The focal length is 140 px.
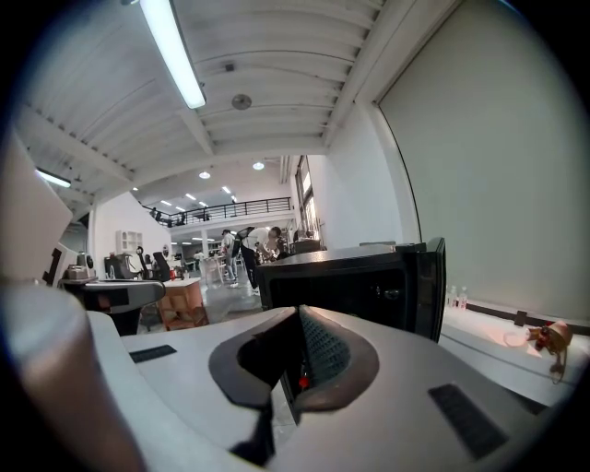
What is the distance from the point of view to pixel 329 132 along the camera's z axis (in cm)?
193.4

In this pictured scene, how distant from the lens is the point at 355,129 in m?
1.42

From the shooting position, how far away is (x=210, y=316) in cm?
198.1

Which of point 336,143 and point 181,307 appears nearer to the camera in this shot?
point 181,307

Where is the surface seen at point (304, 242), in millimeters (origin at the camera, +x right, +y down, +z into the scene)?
(123, 76, 2544)

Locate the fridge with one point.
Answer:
(351, 282)

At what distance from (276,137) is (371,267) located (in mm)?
2622

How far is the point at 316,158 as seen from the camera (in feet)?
9.56

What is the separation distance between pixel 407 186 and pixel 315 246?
5.774ft

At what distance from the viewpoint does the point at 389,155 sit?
3.648 ft

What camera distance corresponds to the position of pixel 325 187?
106.38 inches

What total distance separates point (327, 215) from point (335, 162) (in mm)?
1062

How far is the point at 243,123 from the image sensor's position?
167.6 centimetres

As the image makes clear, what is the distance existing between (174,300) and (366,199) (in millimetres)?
2924

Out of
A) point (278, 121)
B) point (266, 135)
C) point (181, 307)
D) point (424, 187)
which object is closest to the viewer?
point (424, 187)

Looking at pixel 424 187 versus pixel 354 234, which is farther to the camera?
pixel 354 234

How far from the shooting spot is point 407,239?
108.2cm

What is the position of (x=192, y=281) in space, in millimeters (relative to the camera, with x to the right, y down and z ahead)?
(-1607, 651, 1780)
